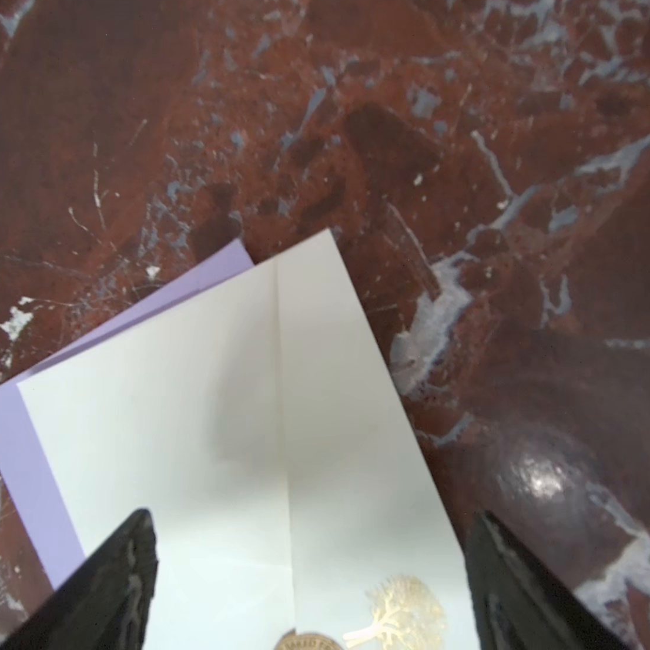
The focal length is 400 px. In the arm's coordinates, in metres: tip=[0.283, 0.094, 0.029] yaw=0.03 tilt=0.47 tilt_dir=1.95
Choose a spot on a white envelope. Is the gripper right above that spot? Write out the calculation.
White envelope: at (245, 433)
Going straight down, the gripper lands at: (323, 482)
Offset right in the picture ≈ -0.025 m
Offset up in the picture ≈ 0.013 m
Picture right, in the arm's axes = (cos(yaw), sin(yaw)) = (cos(0.03), sin(0.03)) = (1.000, 0.030)
Picture up, in the arm's axes = (-sin(yaw), cos(yaw)) = (-0.030, 1.000)
Move = offset right * picture right + offset up * picture up = -0.025 * (1.000, 0.030) + 0.013 * (-0.030, 1.000) = (-0.025, 0.012) m
Target = tip + move = (0.283, 0.094) + (-0.025, 0.012) = (0.258, 0.106) m
Distance to move = sqrt((-0.025)^2 + 0.012^2) = 0.028 m
Lined up (within 0.02 m)? 0.028 >= 0.02, so no
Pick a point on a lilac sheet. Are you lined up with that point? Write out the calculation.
Lilac sheet: at (26, 433)
Going straight down, the gripper lands at: (323, 482)
Offset right in the picture ≈ -0.101 m
Offset up in the picture ≈ 0.007 m
Picture right, in the arm's axes = (cos(yaw), sin(yaw)) = (cos(0.03), sin(0.03)) = (1.000, 0.030)
Picture up, in the arm's axes = (-sin(yaw), cos(yaw)) = (-0.030, 1.000)
Move = offset right * picture right + offset up * picture up = -0.101 * (1.000, 0.030) + 0.007 * (-0.030, 1.000) = (-0.101, 0.004) m
Target = tip + move = (0.283, 0.094) + (-0.101, 0.004) = (0.182, 0.098) m
Distance to move = sqrt((-0.101)^2 + 0.004^2) = 0.101 m
Lined up (within 0.02 m)? 0.101 >= 0.02, so no
